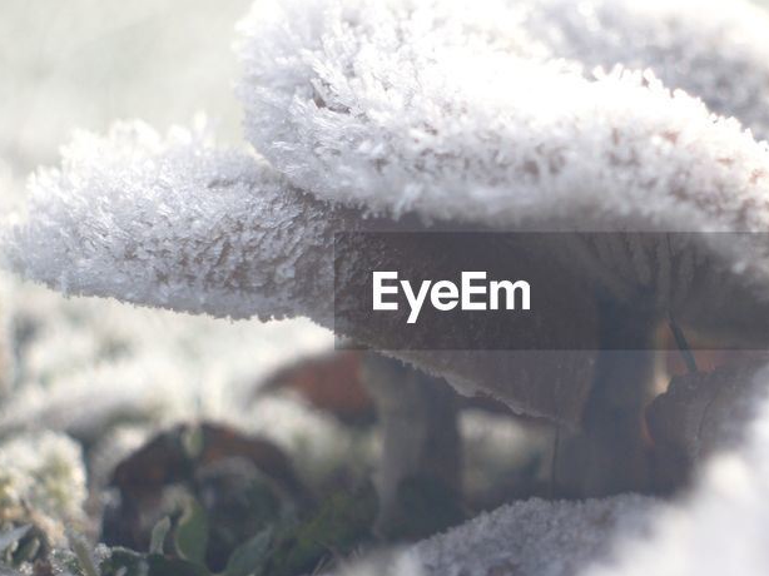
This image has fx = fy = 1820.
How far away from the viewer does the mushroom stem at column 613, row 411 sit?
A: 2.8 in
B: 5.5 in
B
